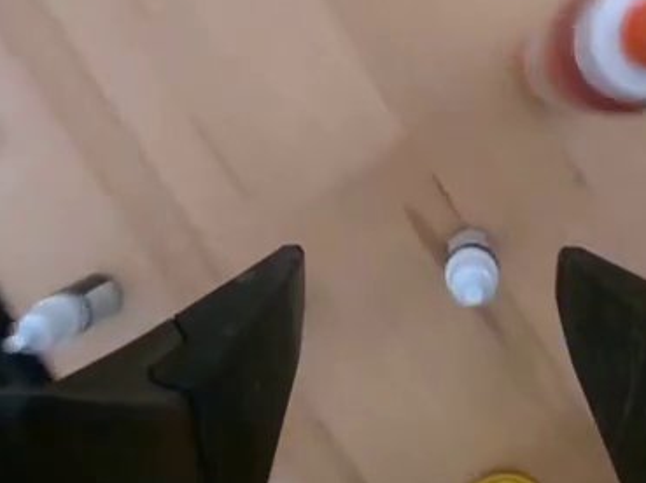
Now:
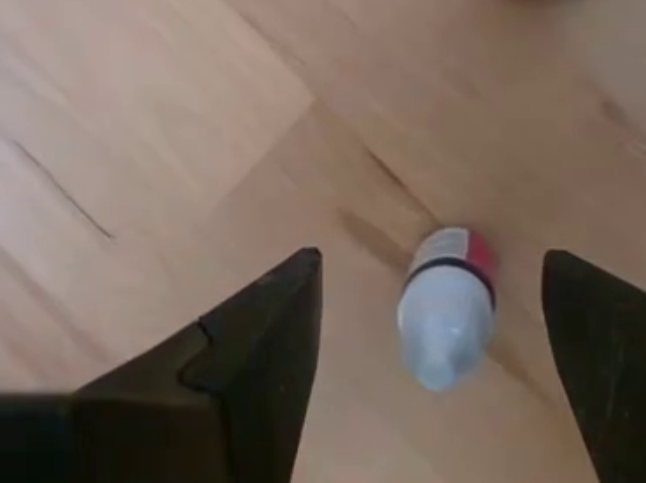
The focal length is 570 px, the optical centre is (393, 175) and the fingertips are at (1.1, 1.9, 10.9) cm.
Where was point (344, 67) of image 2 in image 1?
[425, 119]
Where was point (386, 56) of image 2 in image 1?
[453, 119]
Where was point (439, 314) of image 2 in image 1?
[471, 278]
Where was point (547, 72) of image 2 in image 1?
[546, 150]
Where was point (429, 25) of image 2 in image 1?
[483, 107]
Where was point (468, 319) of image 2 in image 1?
[488, 282]
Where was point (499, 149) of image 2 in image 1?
[510, 187]
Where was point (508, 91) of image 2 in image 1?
[521, 156]
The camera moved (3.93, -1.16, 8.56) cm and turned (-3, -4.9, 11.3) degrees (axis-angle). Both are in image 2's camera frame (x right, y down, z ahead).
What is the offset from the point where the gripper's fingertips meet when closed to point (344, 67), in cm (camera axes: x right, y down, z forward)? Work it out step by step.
In image 1: (425, 119)
Lens distortion: small
Without the rotation = (425, 119) rotated by (3, 4.9, -11.3) degrees = (460, 78)
Disparity in x = 460 − 344 = 116 px
Pixels from centre = 460 − 393 = 67 px
Depth = (focal length × move right − pixels from centre × move ahead) / disparity = (570 × 3.93 − 67 × 8.56) / 116 = (2240.1 − 573.52) / 116 = 1666.58 / 116 = 14.4 cm
Right of the camera = (x − centre x) × depth / focal length = (344 − 393) × 14.4 / 570 = -1.2 cm
Down from the camera = (y − centre y) × depth / focal length = (67 − 175) × 14.4 / 570 = -2.7 cm
Offset = (right, down, depth) − fingertips = (-1.2, -2.7, 14.4) − (1.1, 1.9, 10.9) = (-2.3, -4.6, 3.5) cm
Is that point where the fingertips would close? no
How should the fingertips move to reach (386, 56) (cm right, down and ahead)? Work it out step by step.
In image 1: (453, 119)
Lens distortion: small
Without the rotation = (453, 119) rotated by (3, 4.9, -11.3) degrees = (488, 72)
Disparity in x = 488 − 386 = 102 px
Pixels from centre = 488 − 393 = 95 px
Depth = (focal length × move right − pixels from centre × move ahead) / disparity = (570 × 3.93 − 95 × 8.56) / 102 = (2240.1 − 813.2) / 102 = 1426.9 / 102 = 14.0 cm
Right of the camera = (x − centre x) × depth / focal length = (386 − 393) × 14.0 / 570 = -0.2 cm
Down from the camera = (y − centre y) × depth / focal length = (56 − 175) × 14.0 / 570 = -2.9 cm
Offset = (right, down, depth) − fingertips = (-0.2, -2.9, 14.0) − (1.1, 1.9, 10.9) = (-1.3, -4.8, 3.1) cm
Is that point where the fingertips would close? no
